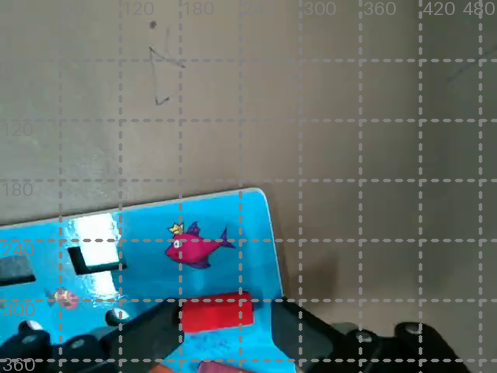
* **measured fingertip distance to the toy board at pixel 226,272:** 23 mm
